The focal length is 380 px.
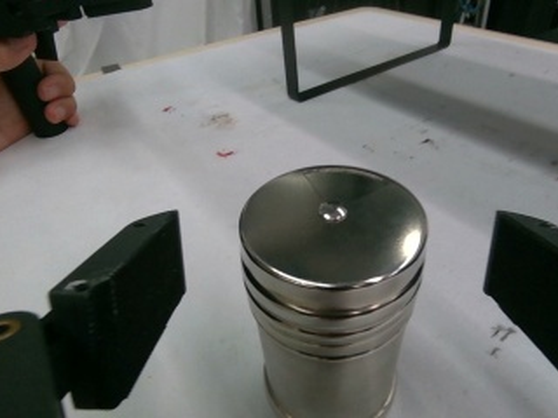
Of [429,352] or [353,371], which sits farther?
[429,352]

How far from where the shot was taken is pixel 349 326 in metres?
0.08

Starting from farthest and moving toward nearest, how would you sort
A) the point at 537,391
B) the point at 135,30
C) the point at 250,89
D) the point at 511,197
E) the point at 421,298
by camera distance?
the point at 135,30, the point at 250,89, the point at 511,197, the point at 421,298, the point at 537,391

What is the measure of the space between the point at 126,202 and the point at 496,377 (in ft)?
0.66

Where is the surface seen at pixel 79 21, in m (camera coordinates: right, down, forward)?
(-0.697, -0.657, 1.355)

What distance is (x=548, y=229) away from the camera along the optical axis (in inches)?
3.26

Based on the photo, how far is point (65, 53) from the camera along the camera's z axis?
1.38 m

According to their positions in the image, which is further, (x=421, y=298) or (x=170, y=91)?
(x=170, y=91)

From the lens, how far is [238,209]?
0.21 metres

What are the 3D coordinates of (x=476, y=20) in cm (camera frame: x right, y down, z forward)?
(108.8, -104.1, 200.8)

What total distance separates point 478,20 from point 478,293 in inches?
93.39

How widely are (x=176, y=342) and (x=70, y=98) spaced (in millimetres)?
232

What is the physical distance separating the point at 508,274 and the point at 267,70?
33.1cm

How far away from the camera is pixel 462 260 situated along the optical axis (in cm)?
17.0

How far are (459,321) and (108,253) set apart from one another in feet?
0.43

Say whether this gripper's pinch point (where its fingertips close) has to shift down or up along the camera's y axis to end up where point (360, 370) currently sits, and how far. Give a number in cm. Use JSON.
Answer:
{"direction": "down", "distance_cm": 3.5}

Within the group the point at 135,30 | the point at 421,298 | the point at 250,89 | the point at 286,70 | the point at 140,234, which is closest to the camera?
the point at 140,234

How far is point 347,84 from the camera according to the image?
332 millimetres

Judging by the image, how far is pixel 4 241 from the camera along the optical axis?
210mm

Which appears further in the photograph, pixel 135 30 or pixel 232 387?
pixel 135 30

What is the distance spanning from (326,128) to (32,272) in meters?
0.20

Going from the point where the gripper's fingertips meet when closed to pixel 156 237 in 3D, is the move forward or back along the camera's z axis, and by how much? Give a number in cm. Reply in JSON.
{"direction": "back", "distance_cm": 2.7}

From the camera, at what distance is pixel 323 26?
0.49 metres

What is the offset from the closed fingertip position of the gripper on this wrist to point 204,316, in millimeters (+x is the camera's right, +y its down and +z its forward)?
(-46, 39, 49)

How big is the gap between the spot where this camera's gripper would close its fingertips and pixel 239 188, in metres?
0.12

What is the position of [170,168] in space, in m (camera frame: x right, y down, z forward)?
(-0.071, -0.027, 0.252)

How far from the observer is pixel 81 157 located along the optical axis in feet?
0.89
